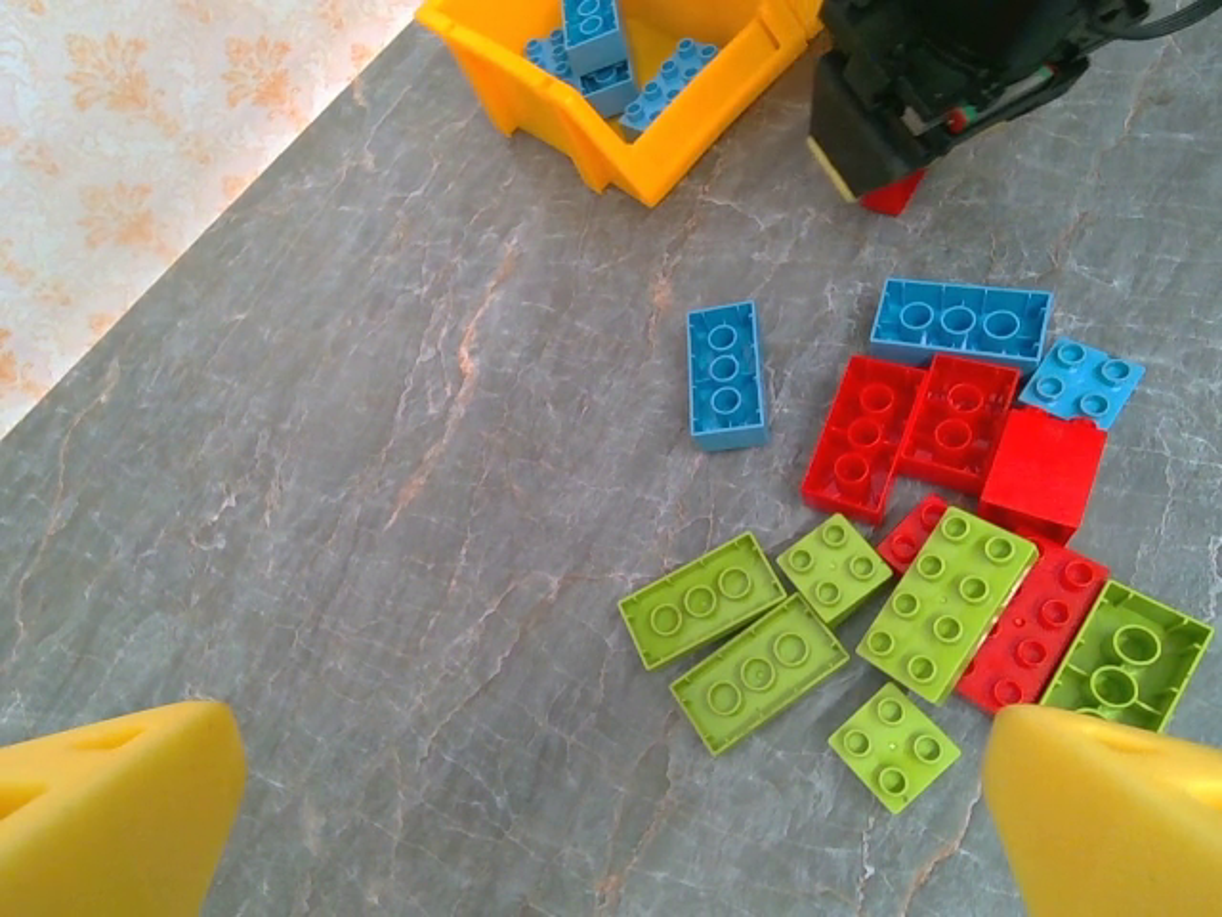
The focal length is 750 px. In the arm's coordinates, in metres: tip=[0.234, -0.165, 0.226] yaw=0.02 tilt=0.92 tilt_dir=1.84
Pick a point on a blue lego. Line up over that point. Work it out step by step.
Blue lego: at (1079, 381)
Spot straight below the gripper: (795, 783)
Offset right in the picture: about 0.123 m
Offset up in the picture: about 0.138 m
Picture right, in the arm's axes = (cos(yaw), sin(yaw)) = (cos(0.02), sin(0.02)) = (1.000, 0.020)
Picture up, in the arm's axes = (-sin(yaw), cos(yaw)) = (-0.020, 1.000)
Move = offset right * picture right + offset up * picture up = 0.123 * (1.000, 0.020) + 0.138 * (-0.020, 1.000) = (0.120, 0.140) m
Goal = tip + move = (0.234, -0.165) + (0.120, 0.140) = (0.354, -0.025) m
Length of the move = sqrt(0.120^2 + 0.140^2) = 0.184 m
Lined up to begin with (within 0.02 m)? 0.184 >= 0.02, so no
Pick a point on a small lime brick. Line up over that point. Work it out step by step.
Small lime brick: at (888, 744)
Spot straight below the gripper: (795, 783)
Offset right in the picture: about 0.035 m
Offset up in the picture: about 0.012 m
Picture right, in the arm's axes = (cos(yaw), sin(yaw)) = (cos(0.02), sin(0.02)) = (1.000, 0.020)
Picture up, in the arm's axes = (-sin(yaw), cos(yaw)) = (-0.020, 1.000)
Move = offset right * picture right + offset up * picture up = 0.035 * (1.000, 0.020) + 0.012 * (-0.020, 1.000) = (0.035, 0.013) m
Goal = tip + move = (0.234, -0.165) + (0.035, 0.013) = (0.269, -0.152) m
Length of the move = sqrt(0.035^2 + 0.013^2) = 0.037 m
Lined up to begin with (within 0.02 m)? 0.037 >= 0.02, so no
